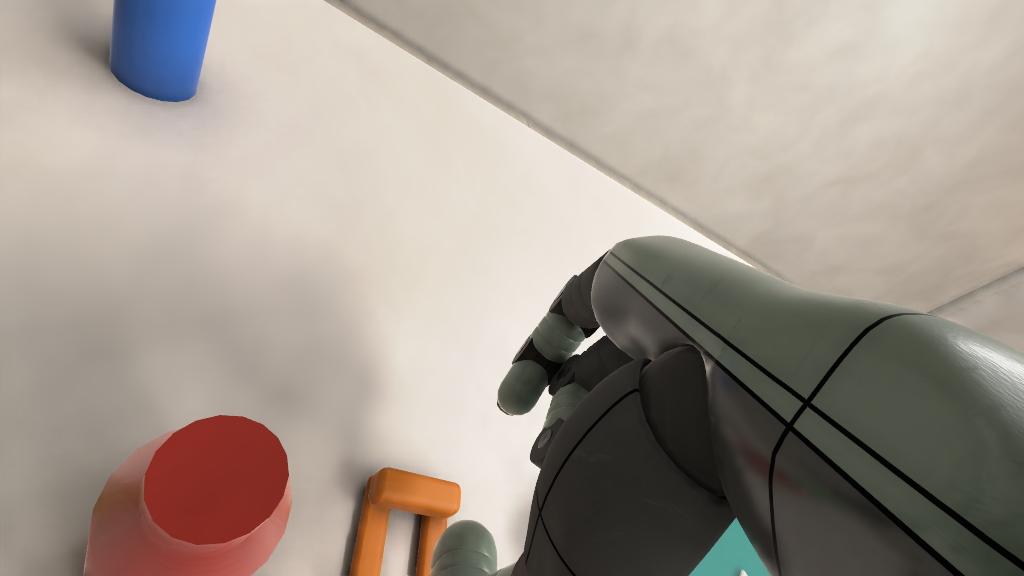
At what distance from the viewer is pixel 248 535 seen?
102 millimetres

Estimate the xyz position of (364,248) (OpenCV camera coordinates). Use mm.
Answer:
(-88, -24, 289)

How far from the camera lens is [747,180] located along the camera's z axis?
3.01 m

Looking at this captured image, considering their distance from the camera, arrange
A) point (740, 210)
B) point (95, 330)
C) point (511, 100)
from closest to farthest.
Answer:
point (95, 330)
point (511, 100)
point (740, 210)

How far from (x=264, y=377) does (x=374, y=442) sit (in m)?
0.06

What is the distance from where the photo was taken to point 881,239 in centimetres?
344.7

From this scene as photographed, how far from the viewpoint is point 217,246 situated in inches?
9.27

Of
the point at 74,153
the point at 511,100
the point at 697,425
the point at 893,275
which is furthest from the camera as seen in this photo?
the point at 893,275

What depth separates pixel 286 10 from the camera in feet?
1.25

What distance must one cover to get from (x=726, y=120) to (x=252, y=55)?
9.319 ft

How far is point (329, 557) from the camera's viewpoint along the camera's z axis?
0.622ft

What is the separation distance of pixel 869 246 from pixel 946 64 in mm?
1360

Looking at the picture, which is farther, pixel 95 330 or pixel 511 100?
pixel 511 100

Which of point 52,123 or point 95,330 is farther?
point 52,123

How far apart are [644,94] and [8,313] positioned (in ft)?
9.02

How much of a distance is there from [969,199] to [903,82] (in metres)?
1.24

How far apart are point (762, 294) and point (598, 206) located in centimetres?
43.5

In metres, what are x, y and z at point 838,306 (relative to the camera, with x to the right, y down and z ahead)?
(0.050, 0.003, 0.075)

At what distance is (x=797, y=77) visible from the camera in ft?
8.27

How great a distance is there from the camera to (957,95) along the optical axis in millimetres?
2625

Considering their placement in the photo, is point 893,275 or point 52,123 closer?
point 52,123

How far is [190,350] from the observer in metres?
0.20

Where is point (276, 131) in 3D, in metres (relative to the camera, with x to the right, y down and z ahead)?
(-0.146, -0.097, 0.301)
